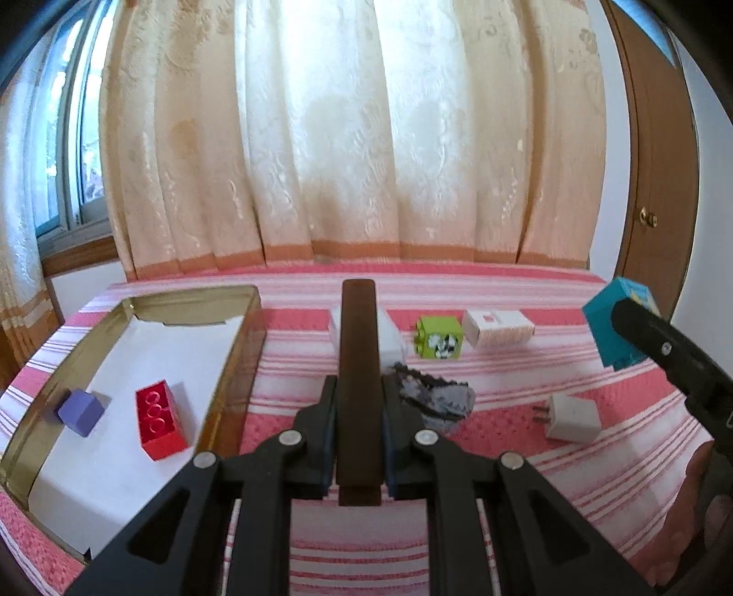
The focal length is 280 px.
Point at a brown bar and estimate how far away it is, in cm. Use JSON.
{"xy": [360, 472], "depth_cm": 8.2}
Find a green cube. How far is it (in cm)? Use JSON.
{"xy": [439, 338], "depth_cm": 25.2}
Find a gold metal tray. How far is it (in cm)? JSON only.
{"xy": [202, 307], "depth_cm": 28.9}
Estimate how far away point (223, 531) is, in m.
0.051
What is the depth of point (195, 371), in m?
0.230
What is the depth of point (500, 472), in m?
0.060
